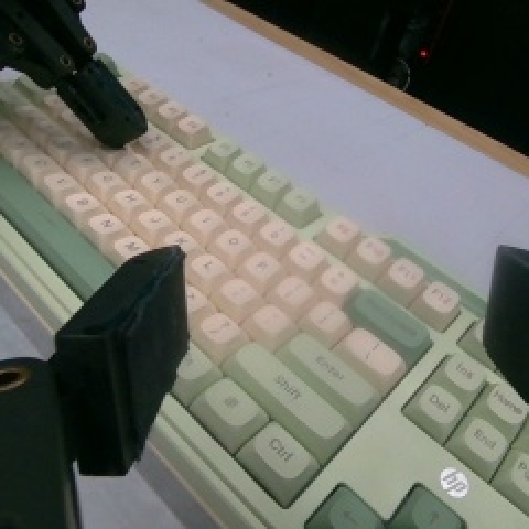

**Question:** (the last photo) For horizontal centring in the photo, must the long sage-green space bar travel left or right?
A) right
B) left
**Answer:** A) right

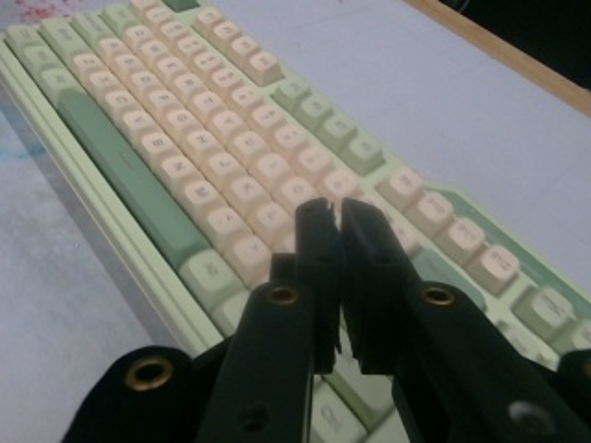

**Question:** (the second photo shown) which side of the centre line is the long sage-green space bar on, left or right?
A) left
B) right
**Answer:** A) left

